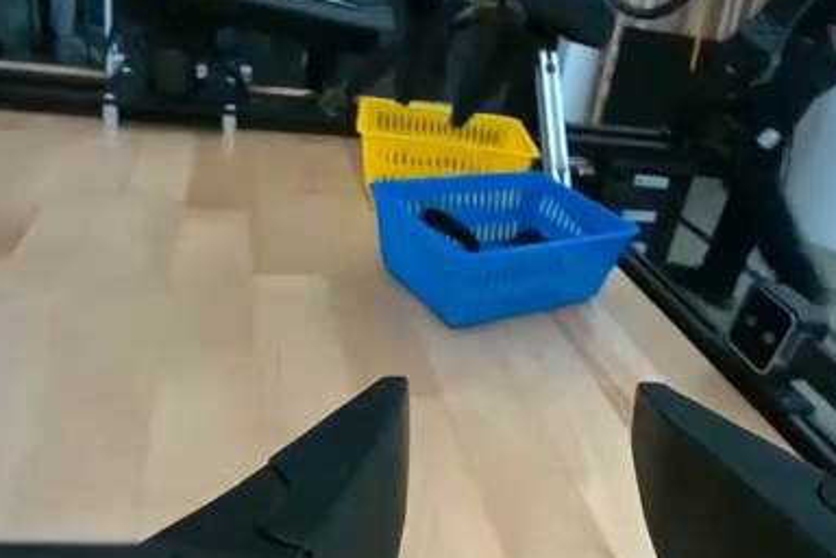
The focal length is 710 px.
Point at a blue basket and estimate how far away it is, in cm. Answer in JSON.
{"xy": [499, 282], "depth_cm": 43.3}
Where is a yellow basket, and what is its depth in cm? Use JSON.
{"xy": [416, 147], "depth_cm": 60.0}
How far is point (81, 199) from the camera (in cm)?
50.5
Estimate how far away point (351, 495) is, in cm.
7.0
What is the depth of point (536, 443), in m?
0.347
